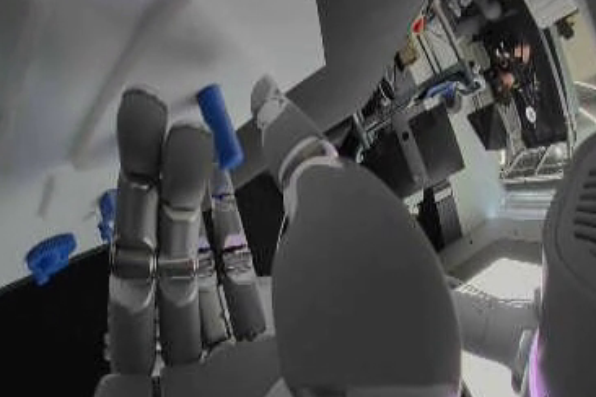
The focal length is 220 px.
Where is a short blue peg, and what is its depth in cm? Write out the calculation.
Pixel: (219, 124)
Opposite edges: (206, 87), (234, 169)
Size in the image = sqrt((234 - 206)^2 + (169 - 87)^2) = 87 px
Physical size: about 4.6 cm
Distance from the camera = focal length * physical size / size in the image = 220 * 4.6 / 87 = 11.6 cm
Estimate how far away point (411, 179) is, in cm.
97.5
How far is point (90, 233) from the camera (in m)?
0.229
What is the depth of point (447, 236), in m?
2.515
